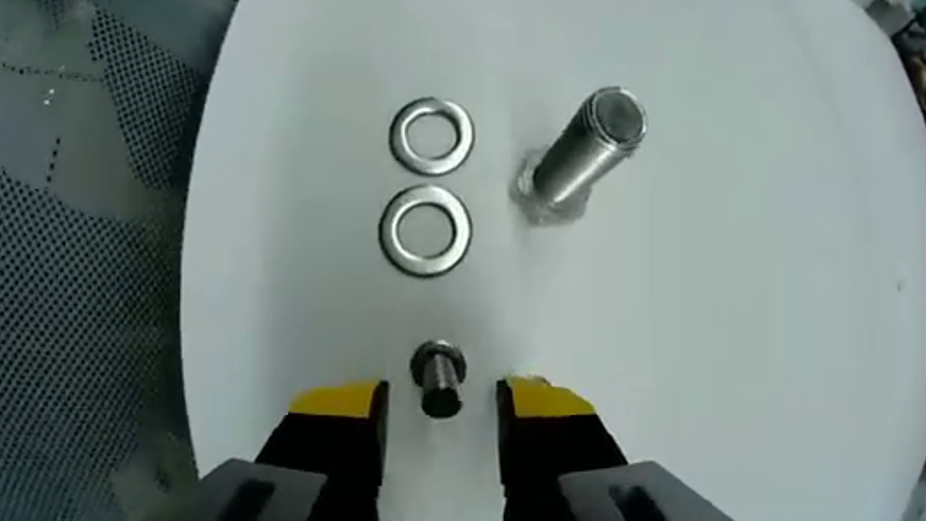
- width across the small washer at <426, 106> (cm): 3.6
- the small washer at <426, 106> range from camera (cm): 16.5
